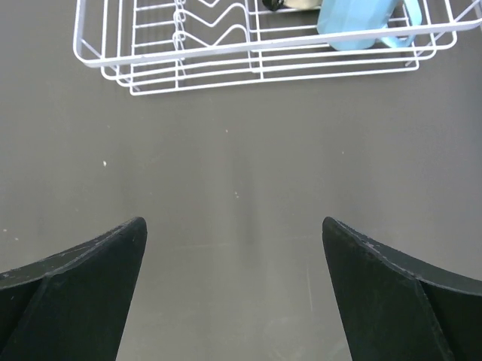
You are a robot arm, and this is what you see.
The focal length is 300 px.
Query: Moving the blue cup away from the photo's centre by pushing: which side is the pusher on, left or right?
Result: Left
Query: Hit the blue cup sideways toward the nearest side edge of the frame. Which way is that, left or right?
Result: Right
